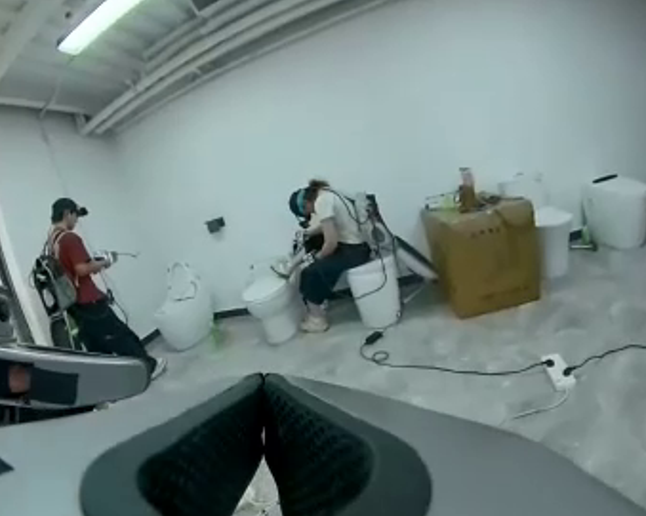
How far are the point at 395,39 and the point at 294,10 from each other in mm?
889

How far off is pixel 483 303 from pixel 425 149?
4.315 feet

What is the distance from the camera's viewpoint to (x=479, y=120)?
2178 millimetres

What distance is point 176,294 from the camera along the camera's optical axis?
2.622 meters

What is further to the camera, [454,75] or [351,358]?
[454,75]

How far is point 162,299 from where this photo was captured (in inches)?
120.33

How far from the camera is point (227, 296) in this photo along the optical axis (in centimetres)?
297.3

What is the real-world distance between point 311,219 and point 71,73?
259.4 centimetres

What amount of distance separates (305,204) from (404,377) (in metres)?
1.260

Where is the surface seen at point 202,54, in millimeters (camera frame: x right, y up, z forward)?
(-982, 1770, 1989)

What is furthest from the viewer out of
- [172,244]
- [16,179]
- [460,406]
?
[172,244]

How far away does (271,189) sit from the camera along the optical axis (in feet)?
8.525

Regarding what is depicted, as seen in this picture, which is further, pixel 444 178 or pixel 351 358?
pixel 444 178

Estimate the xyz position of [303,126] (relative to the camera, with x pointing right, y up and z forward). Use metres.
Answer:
(-0.146, 1.168, 2.403)

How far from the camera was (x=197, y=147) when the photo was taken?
2593 mm

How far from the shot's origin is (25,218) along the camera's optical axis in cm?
166.4

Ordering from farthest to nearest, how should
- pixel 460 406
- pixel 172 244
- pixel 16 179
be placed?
pixel 172 244 > pixel 16 179 > pixel 460 406

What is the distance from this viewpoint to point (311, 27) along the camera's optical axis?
2078 mm

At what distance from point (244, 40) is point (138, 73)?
3.851 ft

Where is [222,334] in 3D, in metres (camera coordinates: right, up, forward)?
(-0.958, -0.751, 2.621)

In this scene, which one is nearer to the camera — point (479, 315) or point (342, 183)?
point (479, 315)

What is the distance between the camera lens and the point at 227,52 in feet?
7.259

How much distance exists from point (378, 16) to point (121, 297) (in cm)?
369.8
